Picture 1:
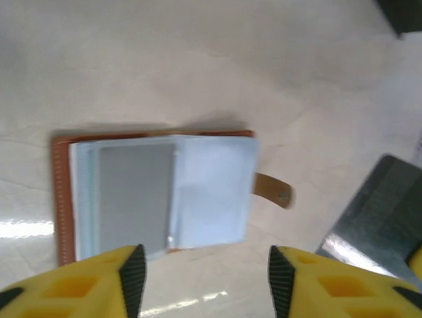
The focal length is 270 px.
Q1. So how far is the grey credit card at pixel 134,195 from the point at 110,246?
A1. About 3.8 centimetres.

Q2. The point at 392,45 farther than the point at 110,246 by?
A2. About 20.0 centimetres.

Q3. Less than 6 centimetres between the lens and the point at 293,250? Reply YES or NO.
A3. NO.

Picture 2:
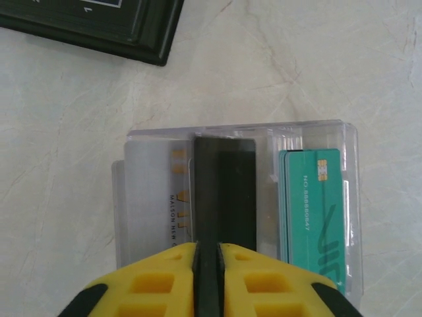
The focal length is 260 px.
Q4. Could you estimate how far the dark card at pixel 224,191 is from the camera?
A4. About 12.0 centimetres.

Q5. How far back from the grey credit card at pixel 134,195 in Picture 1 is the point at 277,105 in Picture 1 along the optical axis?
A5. About 8.1 centimetres.

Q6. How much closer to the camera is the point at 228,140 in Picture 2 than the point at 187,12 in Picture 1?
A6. 5.6 centimetres.

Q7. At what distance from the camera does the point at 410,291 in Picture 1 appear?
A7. About 6.3 centimetres.

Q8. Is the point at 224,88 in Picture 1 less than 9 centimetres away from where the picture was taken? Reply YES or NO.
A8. NO.

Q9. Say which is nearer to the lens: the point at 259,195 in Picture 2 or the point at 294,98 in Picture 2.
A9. The point at 259,195 in Picture 2.

